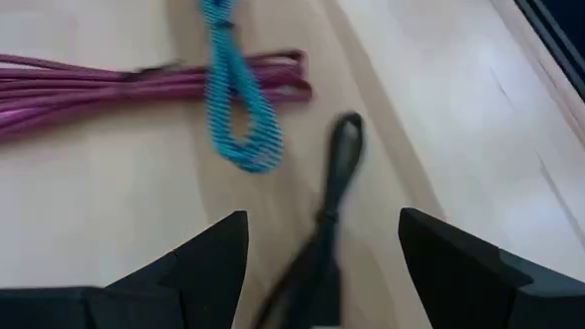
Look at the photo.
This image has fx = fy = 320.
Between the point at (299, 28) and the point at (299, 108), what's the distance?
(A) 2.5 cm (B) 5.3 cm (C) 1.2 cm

B

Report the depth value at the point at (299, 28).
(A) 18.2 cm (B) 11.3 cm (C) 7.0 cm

A

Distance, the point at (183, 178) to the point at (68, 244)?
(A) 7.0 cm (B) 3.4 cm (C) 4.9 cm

C

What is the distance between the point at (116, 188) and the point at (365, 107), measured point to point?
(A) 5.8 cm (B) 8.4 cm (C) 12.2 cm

C

